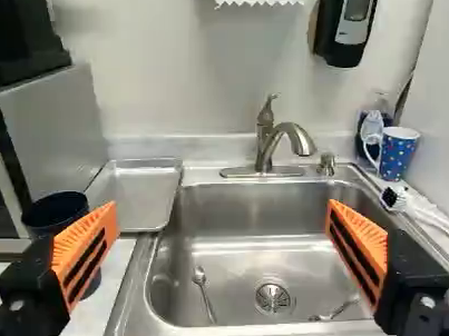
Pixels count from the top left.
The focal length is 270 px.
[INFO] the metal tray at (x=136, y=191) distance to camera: 28.8 inches
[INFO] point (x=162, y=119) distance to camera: 32.8 inches
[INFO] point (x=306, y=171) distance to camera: 32.6 inches
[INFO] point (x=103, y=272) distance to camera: 19.9 inches
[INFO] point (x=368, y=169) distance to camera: 33.3 inches
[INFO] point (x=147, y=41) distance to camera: 28.3 inches
